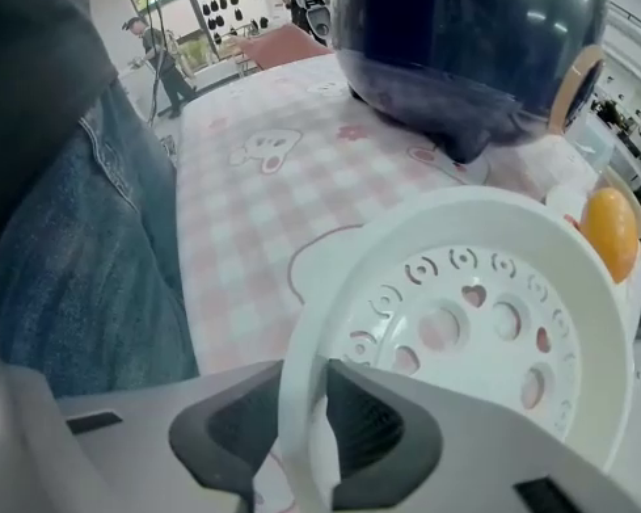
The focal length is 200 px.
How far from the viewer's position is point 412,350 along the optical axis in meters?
0.12

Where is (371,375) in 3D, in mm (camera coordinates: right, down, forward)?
(25, 56, 83)

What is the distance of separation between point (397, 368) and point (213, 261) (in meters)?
0.16

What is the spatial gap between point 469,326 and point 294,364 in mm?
125

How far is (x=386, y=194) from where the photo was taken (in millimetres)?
165

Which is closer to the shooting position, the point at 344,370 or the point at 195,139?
the point at 344,370

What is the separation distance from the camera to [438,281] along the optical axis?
5.09 inches

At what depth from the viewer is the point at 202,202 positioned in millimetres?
187

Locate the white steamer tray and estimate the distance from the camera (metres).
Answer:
[484, 326], 0.118 metres

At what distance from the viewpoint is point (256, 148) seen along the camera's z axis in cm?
21.7

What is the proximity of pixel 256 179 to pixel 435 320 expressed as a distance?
20.4 cm

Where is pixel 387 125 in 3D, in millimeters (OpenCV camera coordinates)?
(82, -160, 213)

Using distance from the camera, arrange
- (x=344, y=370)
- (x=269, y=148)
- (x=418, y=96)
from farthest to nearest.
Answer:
(x=269, y=148) > (x=418, y=96) > (x=344, y=370)

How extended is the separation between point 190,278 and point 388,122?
277mm

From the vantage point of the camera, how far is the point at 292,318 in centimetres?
12.8

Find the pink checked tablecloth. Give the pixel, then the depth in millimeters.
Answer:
(274, 210), 170 millimeters

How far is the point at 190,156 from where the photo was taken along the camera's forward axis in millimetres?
235

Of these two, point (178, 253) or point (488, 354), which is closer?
point (488, 354)

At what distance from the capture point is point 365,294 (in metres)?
0.13
